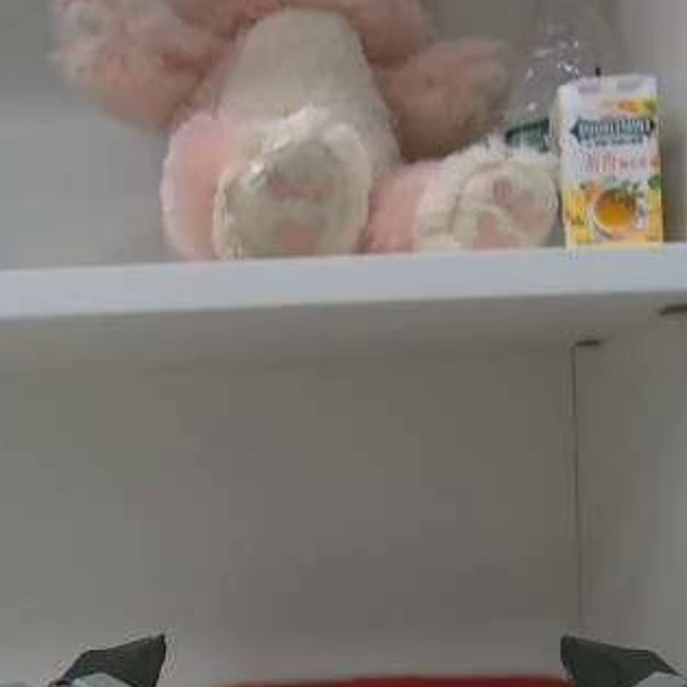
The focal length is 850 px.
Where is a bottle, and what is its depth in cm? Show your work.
Location: (574, 46)
Edge pixels: (533, 40), (619, 55)
Size in pixels = √((619 - 533)² + (55 - 40)²) = 87 px
Actual size ≈ 4.3 cm
Distance = focal length · actual size / size in pixels = 850 · 4.3 / 87 = 42.0 cm
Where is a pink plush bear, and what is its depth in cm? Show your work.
Location: (302, 86)
Edge pixels: (89, 97), (505, 80)
Size in pixels = √((505 - 89)² + (97 - 80)²) = 416 px
Actual size ≈ 20.9 cm
Distance = focal length · actual size / size in pixels = 850 · 20.9 / 416 = 42.7 cm
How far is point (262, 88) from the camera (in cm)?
40.7
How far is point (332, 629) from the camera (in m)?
0.551
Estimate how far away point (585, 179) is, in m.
0.351
